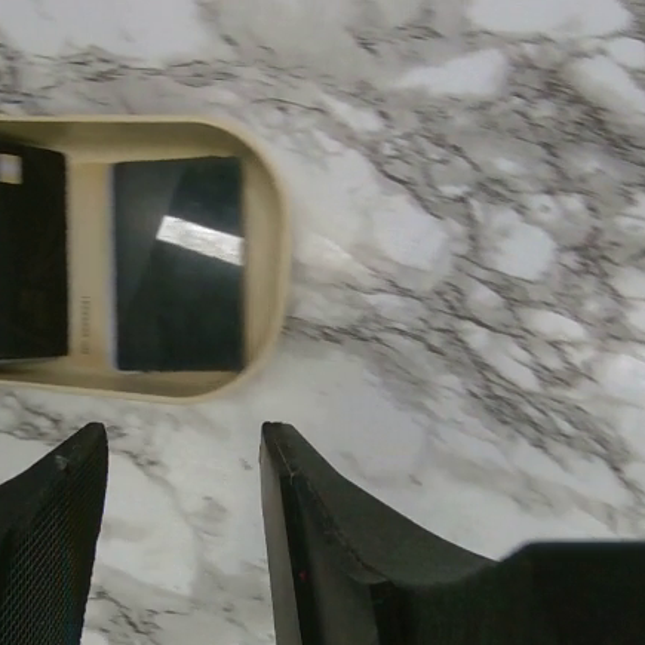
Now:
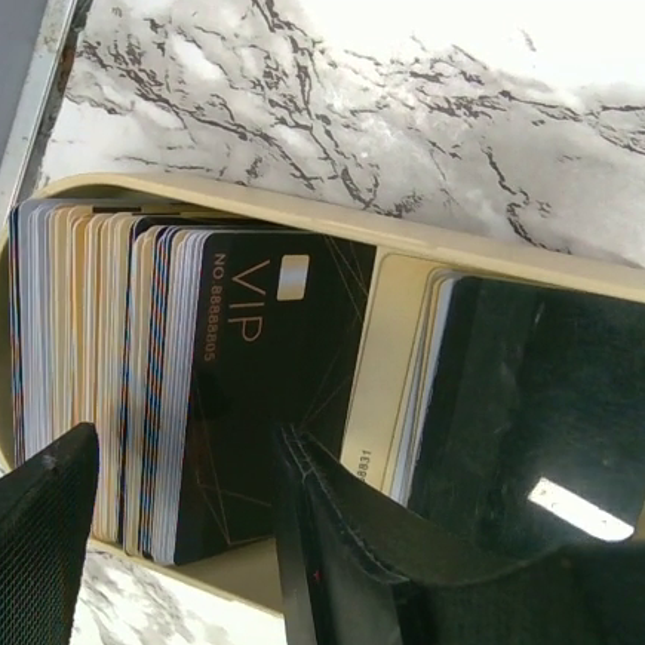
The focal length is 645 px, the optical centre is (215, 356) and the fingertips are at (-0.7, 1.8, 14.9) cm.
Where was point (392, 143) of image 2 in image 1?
[68, 102]
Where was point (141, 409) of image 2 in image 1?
out of view
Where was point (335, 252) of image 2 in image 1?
[38, 158]
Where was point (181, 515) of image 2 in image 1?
out of view
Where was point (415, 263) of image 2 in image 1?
[93, 166]
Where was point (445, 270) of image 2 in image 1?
[108, 165]
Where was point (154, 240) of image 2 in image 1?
out of view
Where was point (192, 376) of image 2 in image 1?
out of view
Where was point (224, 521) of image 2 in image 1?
out of view
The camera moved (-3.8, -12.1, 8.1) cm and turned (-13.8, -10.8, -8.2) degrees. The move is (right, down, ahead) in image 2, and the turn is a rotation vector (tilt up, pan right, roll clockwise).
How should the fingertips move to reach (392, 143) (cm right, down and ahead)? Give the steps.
Same point in image 1: (68, 102)
Lens distortion: small
Without the rotation = (68, 102) rotated by (13.8, 10.8, 8.2) degrees = (234, -105)
Disparity in y = -105 − 143 = -248 px
Pixels from centre = -105 − 356 = -461 px
Depth = (focal length × move down − pixels from centre × move ahead) / disparity = (645 × (-12.1) − (-461) × 8.1) / (-248) = (-7804.5 − (-3734.1)) / (-248) = -4070.4 / (-248) = 16.4 cm
Right of the camera = (x − centre x) × depth / focal length = (392 − 215) × 16.4 / 645 = 4.5 cm
Down from the camera = (y − centre y) × depth / focal length = (143 − 356) × 16.4 / 645 = -5.4 cm
From the fingertips = (right, down, depth) − fingertips = (4.5, -5.4, 16.4) − (-0.7, 1.8, 14.9) = (5.2, -7.2, 1.5) cm
Between the fingers? no
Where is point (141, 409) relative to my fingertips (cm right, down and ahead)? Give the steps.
Same point in image 1: out of view, so can't triangulate
Depth ≈ 15.4 cm
Right of the camera = (x − centre x) × depth / focal length = (141 − 215) × 15.4 / 645 = -1.8 cm
Down from the camera = (y − centre y) × depth / focal length = (409 − 356) × 15.4 / 645 = 1.3 cm
From the fingertips = (right, down, depth) − fingertips = (-1.8, 1.3, 15.4) − (-0.7, 1.8, 14.9) = (-1.1, -0.5, 0.5) cm
Between the fingers? maybe
